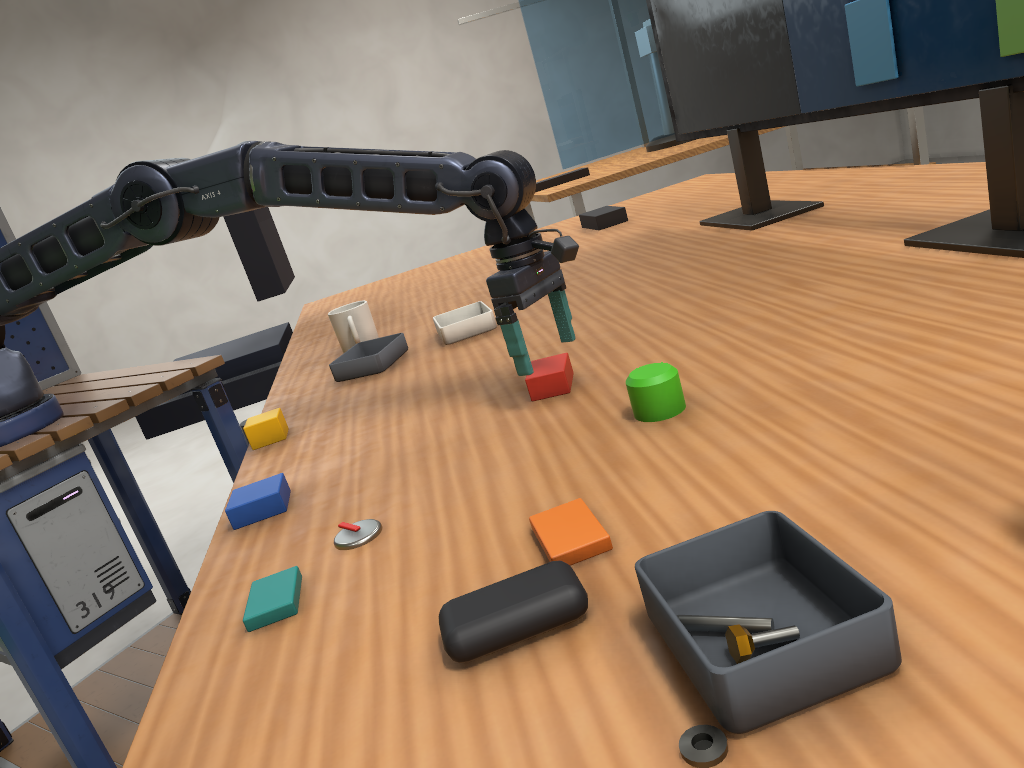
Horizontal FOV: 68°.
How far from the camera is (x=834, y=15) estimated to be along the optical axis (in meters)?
1.28

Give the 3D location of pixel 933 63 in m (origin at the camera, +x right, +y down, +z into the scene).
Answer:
(0.619, -0.471, 1.110)

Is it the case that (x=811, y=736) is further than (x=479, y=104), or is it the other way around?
(x=479, y=104)

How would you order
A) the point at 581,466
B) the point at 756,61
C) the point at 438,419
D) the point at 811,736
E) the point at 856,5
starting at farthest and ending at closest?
1. the point at 756,61
2. the point at 856,5
3. the point at 438,419
4. the point at 581,466
5. the point at 811,736

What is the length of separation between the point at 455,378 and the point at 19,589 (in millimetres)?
798

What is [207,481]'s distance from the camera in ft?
11.74

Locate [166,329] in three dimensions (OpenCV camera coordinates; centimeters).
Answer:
(-248.6, -39.2, 543.8)

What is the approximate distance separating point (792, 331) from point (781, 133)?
5683 millimetres

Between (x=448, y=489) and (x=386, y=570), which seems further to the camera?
(x=448, y=489)

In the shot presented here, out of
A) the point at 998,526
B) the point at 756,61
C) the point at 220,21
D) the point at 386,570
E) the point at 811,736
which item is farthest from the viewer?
the point at 220,21

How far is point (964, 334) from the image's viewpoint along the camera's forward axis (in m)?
0.82

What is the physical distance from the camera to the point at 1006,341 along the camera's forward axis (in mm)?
775

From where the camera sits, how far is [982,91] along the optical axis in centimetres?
104.6

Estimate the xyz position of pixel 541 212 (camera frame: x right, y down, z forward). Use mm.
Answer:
(226, -1313, 5787)

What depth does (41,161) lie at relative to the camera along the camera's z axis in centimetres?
502.1

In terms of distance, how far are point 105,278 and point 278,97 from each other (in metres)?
1.75

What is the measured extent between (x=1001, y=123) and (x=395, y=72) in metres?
4.91

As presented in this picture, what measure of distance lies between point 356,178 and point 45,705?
1.02 m

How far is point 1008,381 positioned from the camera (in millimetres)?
695

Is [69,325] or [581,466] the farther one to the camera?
[69,325]

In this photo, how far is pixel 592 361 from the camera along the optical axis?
1.11 metres

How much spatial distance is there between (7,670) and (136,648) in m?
0.80

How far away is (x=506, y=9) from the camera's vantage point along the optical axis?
14.118ft
